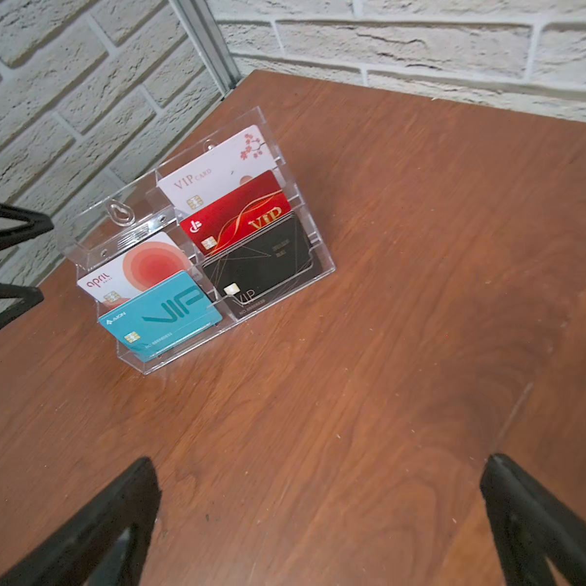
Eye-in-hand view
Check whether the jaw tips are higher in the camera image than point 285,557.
yes
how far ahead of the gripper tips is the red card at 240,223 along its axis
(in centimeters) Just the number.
20.9
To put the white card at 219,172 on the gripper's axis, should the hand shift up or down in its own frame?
up
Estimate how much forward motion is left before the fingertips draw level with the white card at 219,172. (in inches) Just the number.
8.5
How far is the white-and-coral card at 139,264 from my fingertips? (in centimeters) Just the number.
22.9
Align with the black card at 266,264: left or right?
left
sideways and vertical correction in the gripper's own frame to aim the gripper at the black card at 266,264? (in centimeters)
left by 4.2; down by 2.2
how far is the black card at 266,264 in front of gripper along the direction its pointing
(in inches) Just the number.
7.6
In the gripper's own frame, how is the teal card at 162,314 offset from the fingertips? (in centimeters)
left by 12.8; down by 5.7; forward by 17.7
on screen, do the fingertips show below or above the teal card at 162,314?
below
